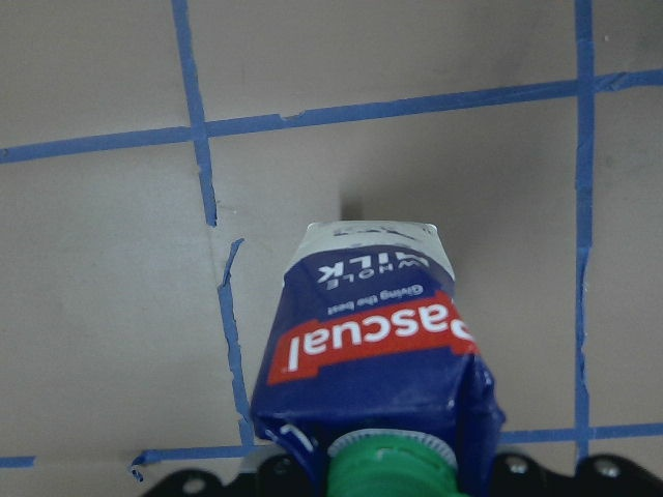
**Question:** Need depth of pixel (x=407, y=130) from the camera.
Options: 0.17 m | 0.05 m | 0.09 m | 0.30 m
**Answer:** 0.30 m

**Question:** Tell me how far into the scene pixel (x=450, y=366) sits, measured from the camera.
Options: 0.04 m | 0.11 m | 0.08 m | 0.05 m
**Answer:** 0.11 m

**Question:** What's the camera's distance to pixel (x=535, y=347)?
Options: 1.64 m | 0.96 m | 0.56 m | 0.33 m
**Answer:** 0.33 m

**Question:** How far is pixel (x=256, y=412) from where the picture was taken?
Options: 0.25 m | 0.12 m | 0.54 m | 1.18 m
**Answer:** 0.12 m

